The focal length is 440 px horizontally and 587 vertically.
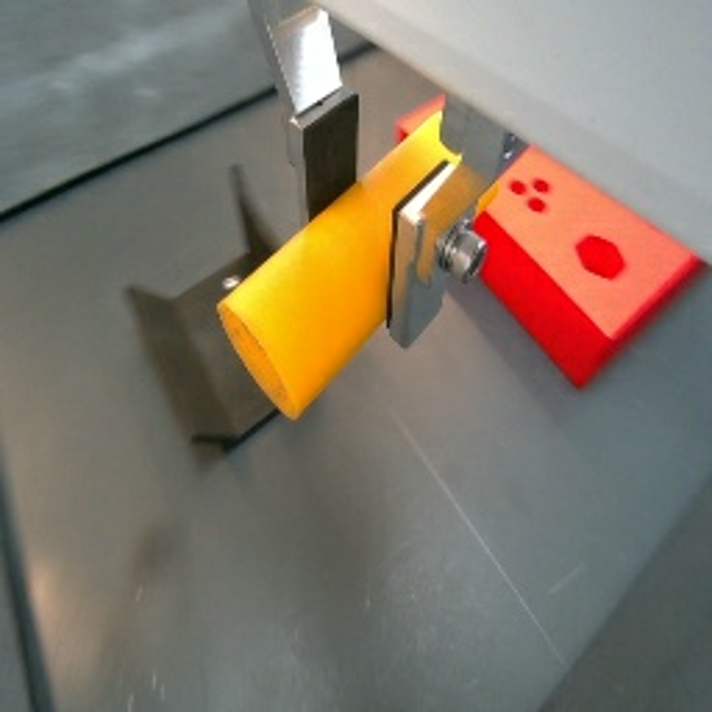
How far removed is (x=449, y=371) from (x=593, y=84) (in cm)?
28.6

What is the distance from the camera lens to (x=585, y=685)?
0.23 m

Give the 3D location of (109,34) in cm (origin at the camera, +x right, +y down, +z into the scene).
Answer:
(-24.3, -24.6, 43.8)

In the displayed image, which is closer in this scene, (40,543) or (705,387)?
(40,543)

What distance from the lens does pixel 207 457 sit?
305 mm

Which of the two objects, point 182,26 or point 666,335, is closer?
point 666,335

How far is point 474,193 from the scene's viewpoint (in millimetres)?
118

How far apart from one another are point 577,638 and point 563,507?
2.40 inches

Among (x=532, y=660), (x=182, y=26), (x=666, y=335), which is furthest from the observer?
(x=182, y=26)

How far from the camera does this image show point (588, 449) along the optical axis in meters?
0.31

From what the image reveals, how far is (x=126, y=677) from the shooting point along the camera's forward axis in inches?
9.61

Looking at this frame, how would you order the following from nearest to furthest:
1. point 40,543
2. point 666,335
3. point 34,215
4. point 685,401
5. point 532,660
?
point 532,660, point 40,543, point 685,401, point 666,335, point 34,215

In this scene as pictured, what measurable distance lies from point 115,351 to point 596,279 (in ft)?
1.22

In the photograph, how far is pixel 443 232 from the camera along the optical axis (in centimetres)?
11.9

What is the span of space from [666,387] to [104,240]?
1.600 feet

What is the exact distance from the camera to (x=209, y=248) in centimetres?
39.7

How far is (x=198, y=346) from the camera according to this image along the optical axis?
33.9 cm

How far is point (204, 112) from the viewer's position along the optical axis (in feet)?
1.56

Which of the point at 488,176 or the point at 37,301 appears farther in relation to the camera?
the point at 37,301

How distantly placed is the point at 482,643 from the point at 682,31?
0.26 m

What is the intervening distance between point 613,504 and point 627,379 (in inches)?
3.37

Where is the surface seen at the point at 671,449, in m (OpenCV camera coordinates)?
(0.232, 0.050, 0.308)

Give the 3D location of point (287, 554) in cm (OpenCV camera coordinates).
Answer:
(-3.8, 9.5, 27.5)
